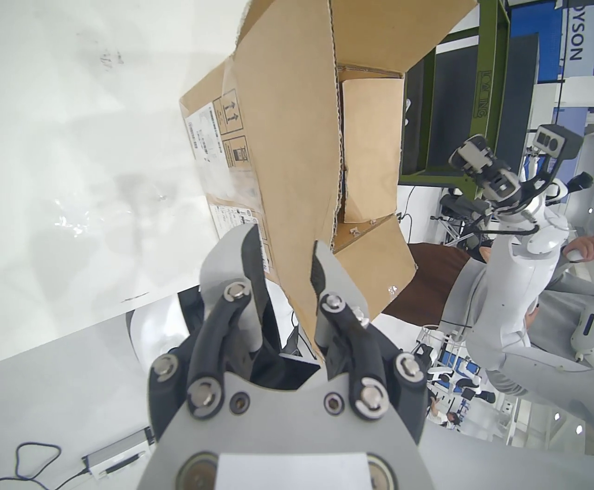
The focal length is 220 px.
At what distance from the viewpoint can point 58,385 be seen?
736mm

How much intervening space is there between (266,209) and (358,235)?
20.1cm

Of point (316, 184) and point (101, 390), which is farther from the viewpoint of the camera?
point (101, 390)

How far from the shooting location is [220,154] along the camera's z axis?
0.822 feet

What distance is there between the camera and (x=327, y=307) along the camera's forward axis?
0.286 ft

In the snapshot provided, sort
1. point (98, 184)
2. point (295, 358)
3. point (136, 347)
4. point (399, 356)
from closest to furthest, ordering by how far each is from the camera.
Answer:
point (399, 356) < point (98, 184) < point (136, 347) < point (295, 358)

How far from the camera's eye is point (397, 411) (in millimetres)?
61

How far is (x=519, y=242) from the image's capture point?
15.96 inches

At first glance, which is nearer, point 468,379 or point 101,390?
point 101,390

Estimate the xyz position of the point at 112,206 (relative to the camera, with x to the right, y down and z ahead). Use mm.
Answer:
(-222, -52, 270)

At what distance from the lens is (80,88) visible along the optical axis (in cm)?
22.1

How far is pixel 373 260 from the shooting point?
36.3 cm

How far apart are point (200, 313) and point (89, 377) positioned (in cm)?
52.5

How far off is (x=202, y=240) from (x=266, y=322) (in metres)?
0.628

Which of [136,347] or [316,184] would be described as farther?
[136,347]

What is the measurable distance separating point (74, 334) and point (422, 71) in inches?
76.11

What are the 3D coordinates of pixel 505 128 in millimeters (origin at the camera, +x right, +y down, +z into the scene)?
(1018, -560, 954)

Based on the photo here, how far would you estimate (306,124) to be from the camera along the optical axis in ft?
0.459

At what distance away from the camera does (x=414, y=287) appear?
88.7cm

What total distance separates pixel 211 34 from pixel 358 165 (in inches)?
11.29

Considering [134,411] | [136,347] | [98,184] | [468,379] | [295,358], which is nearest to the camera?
[98,184]

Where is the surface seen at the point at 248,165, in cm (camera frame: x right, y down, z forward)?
(-3.9, -8.0, 21.5)

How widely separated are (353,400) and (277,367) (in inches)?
32.85
